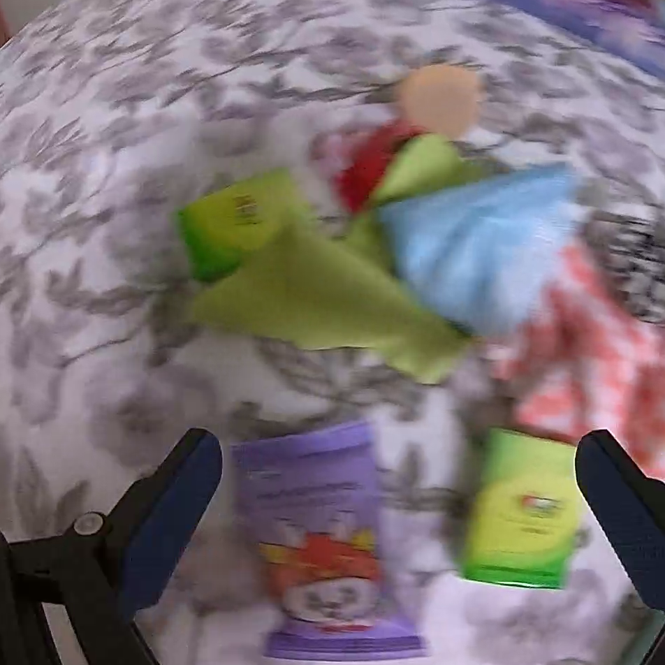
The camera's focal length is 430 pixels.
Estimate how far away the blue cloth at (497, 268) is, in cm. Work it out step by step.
Real span ≈ 5.7 cm
Endpoints: (474, 182), (514, 331)
Span in the image = √((514 − 474)² + (331 − 182)²) = 154 px
Distance from the camera = focal length × real span ÷ span in the image = 430 × 5.7 ÷ 154 = 15.9 cm
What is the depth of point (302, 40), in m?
0.28
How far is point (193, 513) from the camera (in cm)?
8.5
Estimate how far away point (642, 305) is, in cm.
15.7
